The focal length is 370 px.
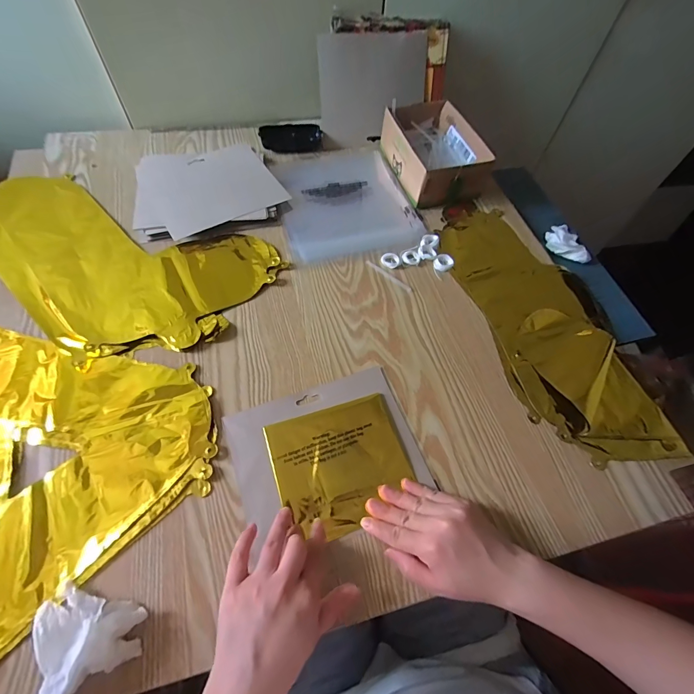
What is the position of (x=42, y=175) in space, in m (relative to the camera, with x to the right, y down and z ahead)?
(-0.511, -0.289, 0.617)

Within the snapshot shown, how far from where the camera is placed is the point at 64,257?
51.9 cm

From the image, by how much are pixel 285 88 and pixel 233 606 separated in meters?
0.84

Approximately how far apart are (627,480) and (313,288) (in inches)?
17.43

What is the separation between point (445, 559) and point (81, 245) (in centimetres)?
61.5

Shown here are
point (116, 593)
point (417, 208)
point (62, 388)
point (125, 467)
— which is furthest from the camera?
point (417, 208)

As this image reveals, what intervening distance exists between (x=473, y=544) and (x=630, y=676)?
151 mm

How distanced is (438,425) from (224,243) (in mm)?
402

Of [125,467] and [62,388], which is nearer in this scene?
[125,467]

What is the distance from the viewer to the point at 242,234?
0.56 m

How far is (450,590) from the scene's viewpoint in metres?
0.32

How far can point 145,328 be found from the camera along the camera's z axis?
463 millimetres

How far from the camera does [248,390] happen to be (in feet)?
1.43

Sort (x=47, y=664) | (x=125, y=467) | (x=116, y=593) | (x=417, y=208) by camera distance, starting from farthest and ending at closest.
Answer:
1. (x=417, y=208)
2. (x=125, y=467)
3. (x=116, y=593)
4. (x=47, y=664)

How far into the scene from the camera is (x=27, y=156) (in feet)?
2.07

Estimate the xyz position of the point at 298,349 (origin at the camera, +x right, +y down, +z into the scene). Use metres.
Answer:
(-0.062, 0.004, 0.468)

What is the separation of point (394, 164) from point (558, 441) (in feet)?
1.71

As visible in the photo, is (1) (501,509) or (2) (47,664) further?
(1) (501,509)

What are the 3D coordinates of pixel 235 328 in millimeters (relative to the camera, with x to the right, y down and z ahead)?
(-145, -24, 480)

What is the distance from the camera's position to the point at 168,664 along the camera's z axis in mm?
307

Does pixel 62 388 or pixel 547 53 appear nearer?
pixel 62 388

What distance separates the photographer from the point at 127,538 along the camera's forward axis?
35.1cm

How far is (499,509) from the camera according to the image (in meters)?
0.39
